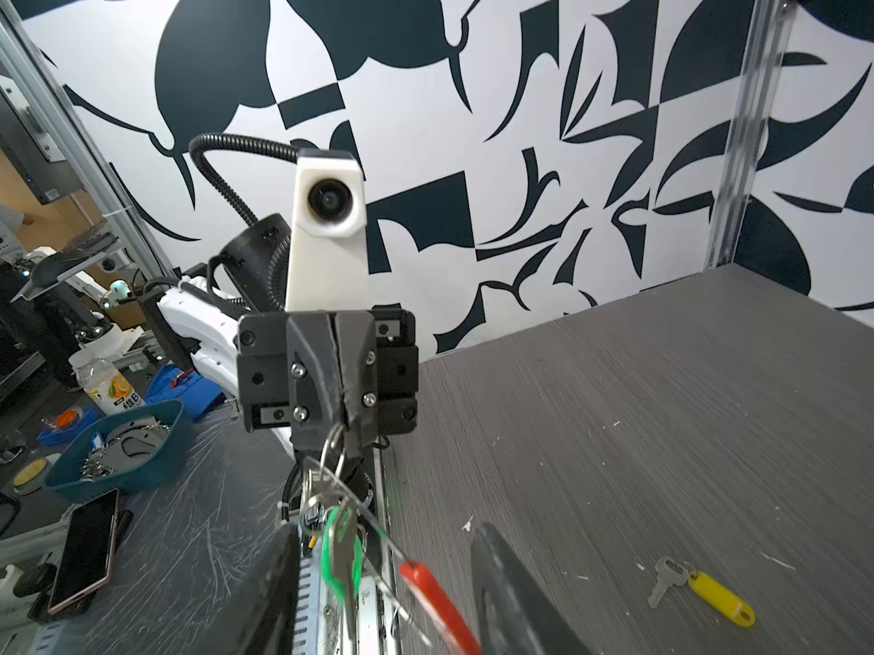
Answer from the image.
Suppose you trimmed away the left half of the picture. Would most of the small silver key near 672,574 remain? yes
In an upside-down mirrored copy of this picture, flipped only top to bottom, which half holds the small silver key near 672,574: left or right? right
